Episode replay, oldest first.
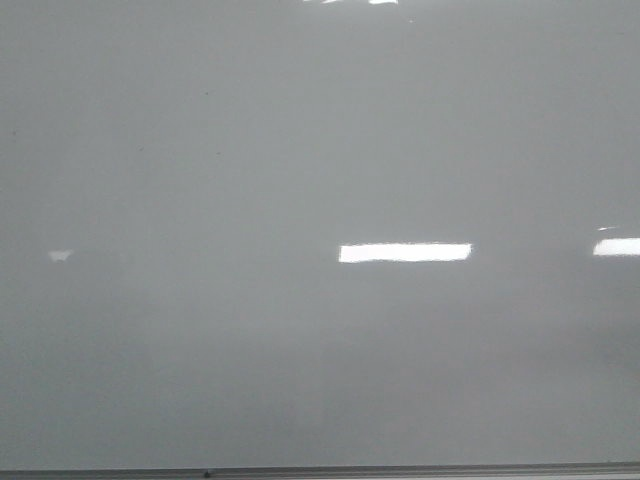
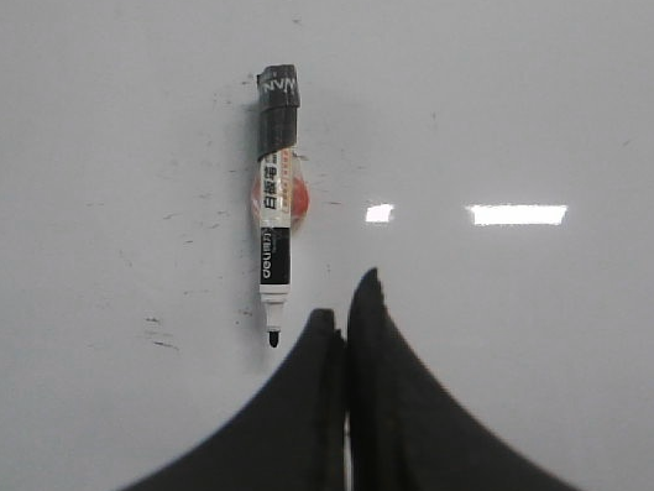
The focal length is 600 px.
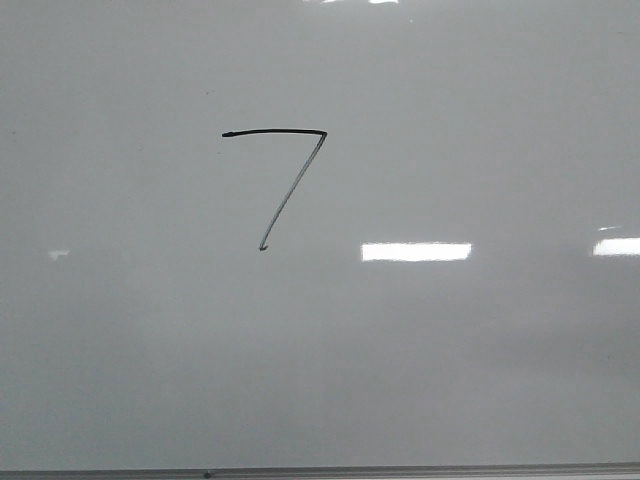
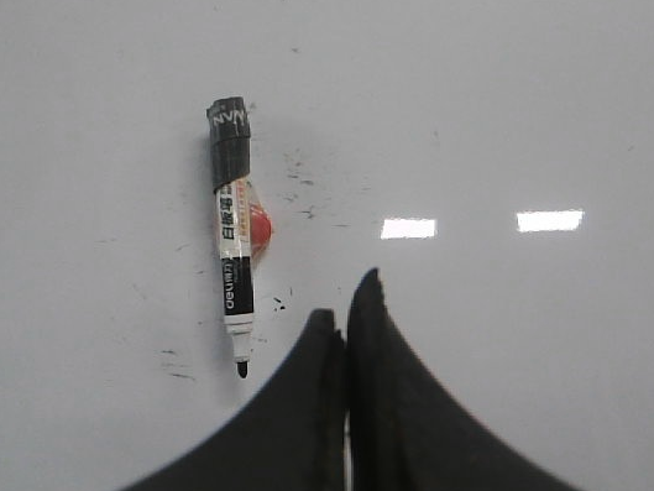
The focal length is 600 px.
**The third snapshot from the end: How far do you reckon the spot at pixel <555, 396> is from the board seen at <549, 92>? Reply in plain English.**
The vector from the spot at pixel <555, 396> to the board seen at <549, 92> has a length of 16.5 cm.

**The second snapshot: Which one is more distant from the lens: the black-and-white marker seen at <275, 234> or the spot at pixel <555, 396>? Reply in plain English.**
Of the black-and-white marker seen at <275, 234> and the spot at pixel <555, 396>, the camera is farther from the spot at pixel <555, 396>.

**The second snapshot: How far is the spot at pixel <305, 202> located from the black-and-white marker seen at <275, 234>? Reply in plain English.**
The black-and-white marker seen at <275, 234> lies at a distance from the spot at pixel <305, 202> of about 3.1 cm.

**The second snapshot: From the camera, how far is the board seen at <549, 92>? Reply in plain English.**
Seen from the camera, the board seen at <549, 92> lies at a depth of 32.5 cm.

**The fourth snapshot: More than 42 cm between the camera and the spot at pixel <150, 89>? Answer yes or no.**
no

